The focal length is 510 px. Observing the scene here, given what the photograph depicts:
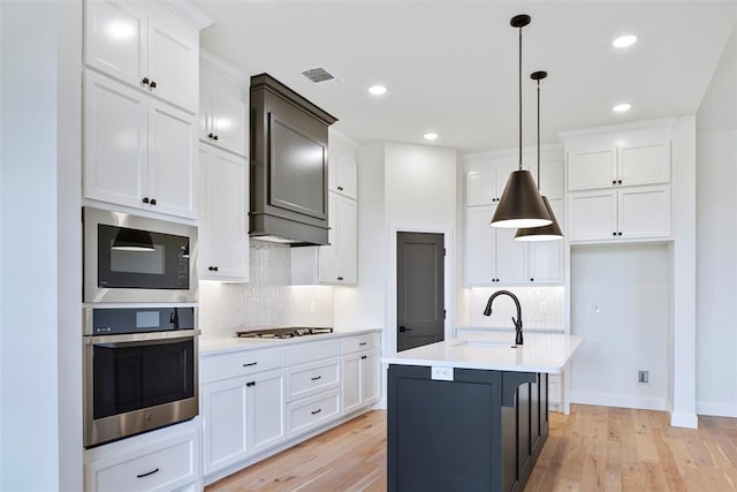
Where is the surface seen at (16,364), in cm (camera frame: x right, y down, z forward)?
(-157, 53, 229)

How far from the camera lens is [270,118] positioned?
3.95m

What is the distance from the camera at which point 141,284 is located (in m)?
2.62

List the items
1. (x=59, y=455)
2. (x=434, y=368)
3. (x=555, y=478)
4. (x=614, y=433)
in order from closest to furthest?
(x=59, y=455), (x=434, y=368), (x=555, y=478), (x=614, y=433)

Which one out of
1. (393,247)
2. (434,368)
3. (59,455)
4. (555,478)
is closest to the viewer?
(59,455)

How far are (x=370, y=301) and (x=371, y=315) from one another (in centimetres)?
15

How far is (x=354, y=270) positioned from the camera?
5465mm

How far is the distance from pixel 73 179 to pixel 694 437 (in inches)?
197

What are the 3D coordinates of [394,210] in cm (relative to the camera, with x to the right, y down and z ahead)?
(28, -38, 551)

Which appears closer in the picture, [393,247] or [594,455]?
[594,455]

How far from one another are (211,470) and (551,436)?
2.85m

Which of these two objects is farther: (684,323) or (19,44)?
(684,323)

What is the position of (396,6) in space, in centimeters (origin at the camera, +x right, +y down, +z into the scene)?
(16, -136, 291)

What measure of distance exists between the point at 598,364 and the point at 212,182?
14.8 feet

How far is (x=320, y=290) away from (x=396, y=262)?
0.87m

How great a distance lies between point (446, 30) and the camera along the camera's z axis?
319 centimetres

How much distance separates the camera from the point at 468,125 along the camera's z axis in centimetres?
507

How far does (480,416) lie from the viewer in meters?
2.57

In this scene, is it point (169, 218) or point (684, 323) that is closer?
point (169, 218)

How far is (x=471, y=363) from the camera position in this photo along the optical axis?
2.56m

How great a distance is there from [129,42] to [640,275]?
5.24 meters

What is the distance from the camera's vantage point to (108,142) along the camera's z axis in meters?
2.45

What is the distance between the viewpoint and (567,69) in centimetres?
377
